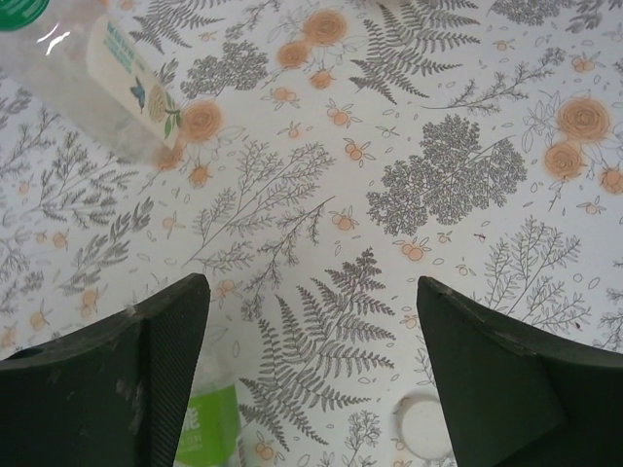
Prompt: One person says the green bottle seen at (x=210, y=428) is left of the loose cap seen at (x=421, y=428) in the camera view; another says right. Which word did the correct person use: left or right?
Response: left

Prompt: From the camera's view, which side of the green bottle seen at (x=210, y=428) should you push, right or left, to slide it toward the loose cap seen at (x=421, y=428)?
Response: left

